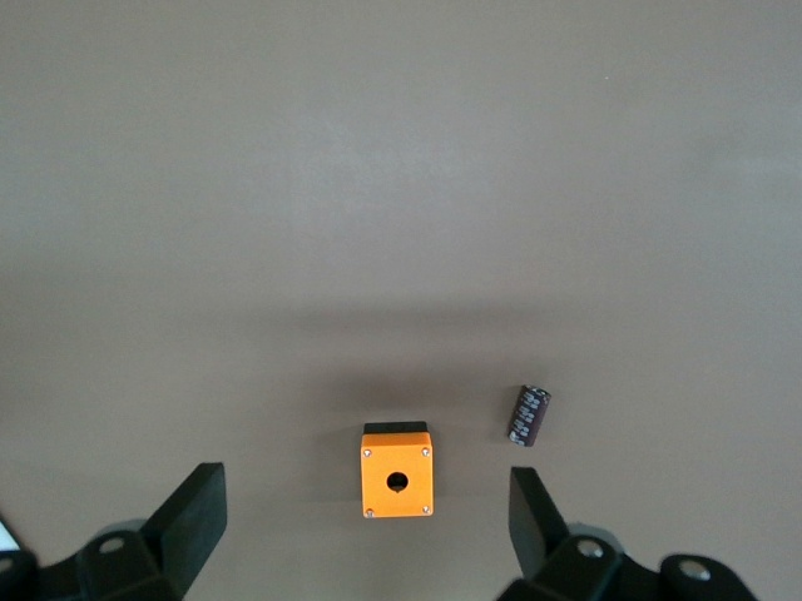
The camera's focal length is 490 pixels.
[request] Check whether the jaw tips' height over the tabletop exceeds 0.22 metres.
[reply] Yes
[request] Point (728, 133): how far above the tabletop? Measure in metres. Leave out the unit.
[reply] 0.000
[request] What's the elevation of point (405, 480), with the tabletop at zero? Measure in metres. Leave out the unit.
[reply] 0.048
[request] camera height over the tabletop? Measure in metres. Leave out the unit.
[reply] 0.520
